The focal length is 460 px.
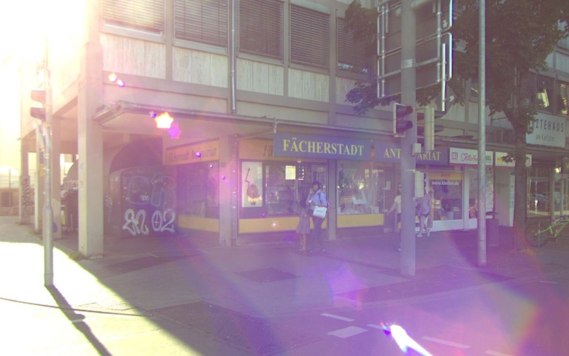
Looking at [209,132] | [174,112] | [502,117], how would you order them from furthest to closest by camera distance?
1. [502,117]
2. [209,132]
3. [174,112]

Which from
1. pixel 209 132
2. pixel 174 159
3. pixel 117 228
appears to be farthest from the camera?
pixel 174 159

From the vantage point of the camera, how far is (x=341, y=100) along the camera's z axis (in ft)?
48.3

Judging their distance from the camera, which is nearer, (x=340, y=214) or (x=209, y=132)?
(x=209, y=132)

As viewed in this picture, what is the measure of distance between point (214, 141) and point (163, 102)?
2.12 m

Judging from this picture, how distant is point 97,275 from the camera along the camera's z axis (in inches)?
316

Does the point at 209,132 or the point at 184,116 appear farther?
the point at 209,132

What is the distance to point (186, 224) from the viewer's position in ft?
47.3

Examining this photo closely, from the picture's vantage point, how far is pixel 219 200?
1256 centimetres

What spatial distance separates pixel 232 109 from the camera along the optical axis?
1213cm

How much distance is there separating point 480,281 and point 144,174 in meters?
9.77

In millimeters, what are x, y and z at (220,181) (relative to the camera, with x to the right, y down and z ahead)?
(-1727, 88, 12323)

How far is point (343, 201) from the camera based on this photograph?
53.5 ft

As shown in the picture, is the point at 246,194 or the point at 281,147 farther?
the point at 246,194

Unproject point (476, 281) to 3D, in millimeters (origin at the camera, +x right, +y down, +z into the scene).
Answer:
(3425, 1785, 8530)

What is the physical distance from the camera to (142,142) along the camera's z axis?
15288mm

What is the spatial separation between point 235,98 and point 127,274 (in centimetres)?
563

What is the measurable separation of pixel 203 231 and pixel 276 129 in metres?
4.04

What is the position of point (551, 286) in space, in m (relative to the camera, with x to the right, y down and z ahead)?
(4.51, 1.78, 8.18)

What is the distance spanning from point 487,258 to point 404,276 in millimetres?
2721

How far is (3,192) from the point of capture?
29026 millimetres

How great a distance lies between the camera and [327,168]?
14232 mm

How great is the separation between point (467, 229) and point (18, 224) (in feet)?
57.7
